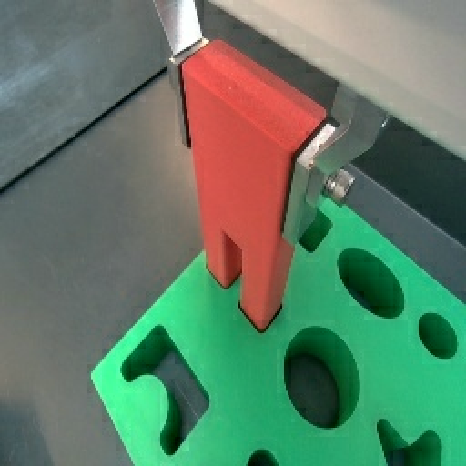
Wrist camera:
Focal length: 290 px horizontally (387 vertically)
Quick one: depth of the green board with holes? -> I'd say 20.1 cm.
